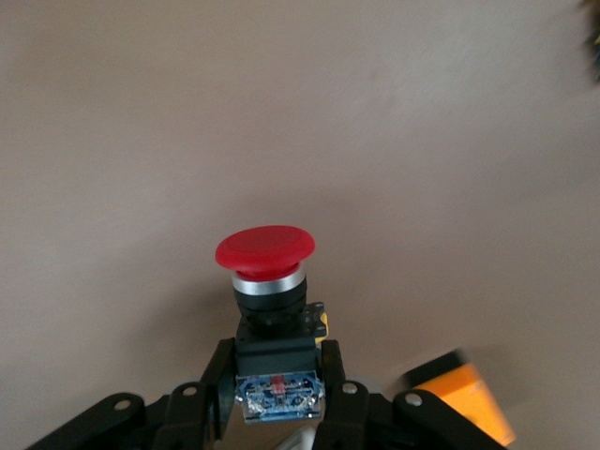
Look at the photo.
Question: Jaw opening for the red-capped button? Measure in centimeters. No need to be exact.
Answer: Looks like 4 cm.

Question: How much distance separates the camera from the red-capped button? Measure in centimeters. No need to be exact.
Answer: 13 cm, roughly.

